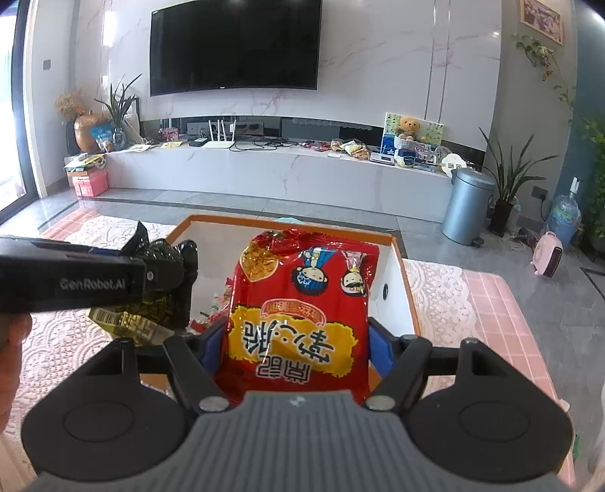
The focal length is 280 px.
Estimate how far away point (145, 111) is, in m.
1.783
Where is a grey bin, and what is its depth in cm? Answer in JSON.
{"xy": [473, 188], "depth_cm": 127.2}
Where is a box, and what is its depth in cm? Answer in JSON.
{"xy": [89, 183], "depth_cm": 167.6}
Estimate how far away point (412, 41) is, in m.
1.269
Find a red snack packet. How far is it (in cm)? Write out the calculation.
Location: (297, 332)
Edges: (230, 313), (366, 323)
Size in pixels = sqrt((366 - 230)^2 + (323 - 313)^2) = 136 px
Physical size: about 6.2 cm
Depth = focal length * physical size / size in pixels = 280 * 6.2 / 136 = 12.8 cm
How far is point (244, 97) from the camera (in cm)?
165.2
